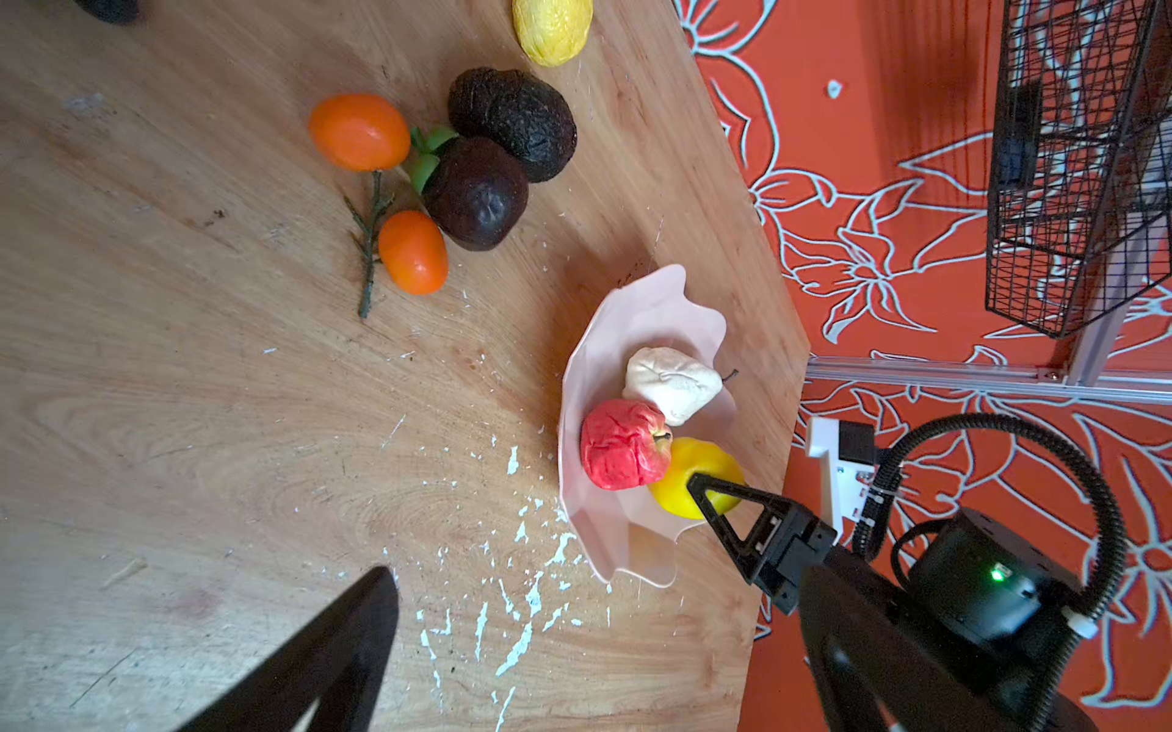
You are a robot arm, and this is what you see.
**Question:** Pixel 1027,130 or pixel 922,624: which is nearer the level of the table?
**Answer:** pixel 922,624

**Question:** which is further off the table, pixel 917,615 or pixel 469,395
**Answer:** pixel 917,615

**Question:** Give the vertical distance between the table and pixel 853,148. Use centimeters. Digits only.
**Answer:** 13.9

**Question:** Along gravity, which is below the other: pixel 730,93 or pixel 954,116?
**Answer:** pixel 730,93

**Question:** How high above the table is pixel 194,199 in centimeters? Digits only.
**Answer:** 0.0

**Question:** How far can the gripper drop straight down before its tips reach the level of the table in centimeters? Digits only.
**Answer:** 19.1

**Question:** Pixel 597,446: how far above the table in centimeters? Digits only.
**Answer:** 3.9

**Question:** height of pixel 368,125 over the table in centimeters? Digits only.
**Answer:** 4.1

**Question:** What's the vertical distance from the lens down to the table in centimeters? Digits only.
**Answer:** 25.4

